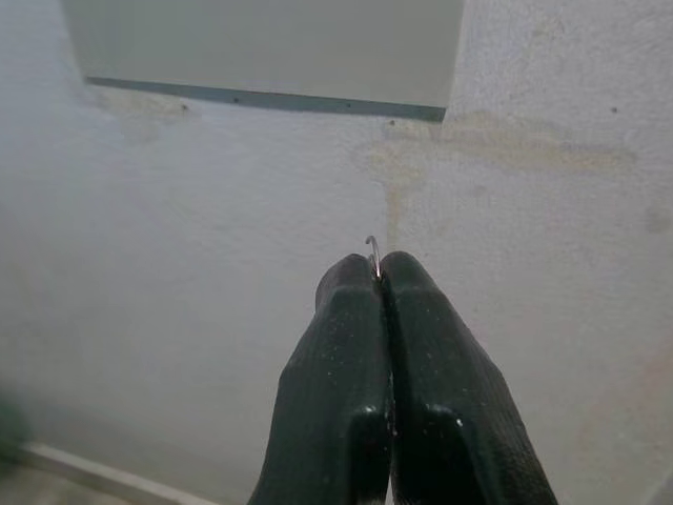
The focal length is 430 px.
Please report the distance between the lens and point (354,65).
28.1 centimeters, roughly.
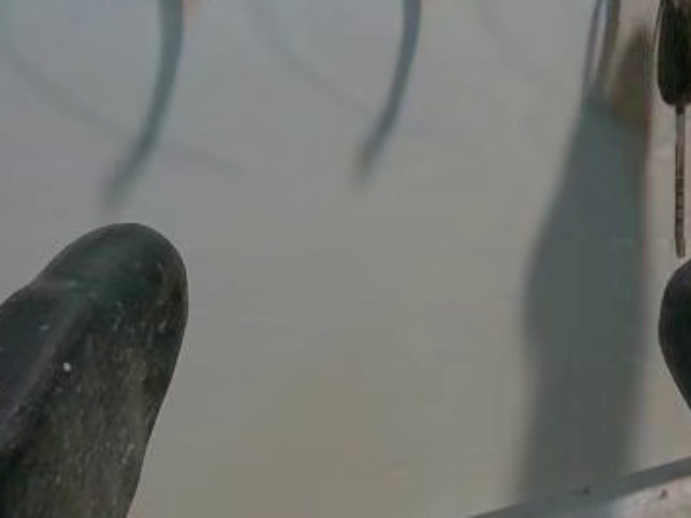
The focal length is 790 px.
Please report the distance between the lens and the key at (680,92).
22.4 centimeters, roughly.
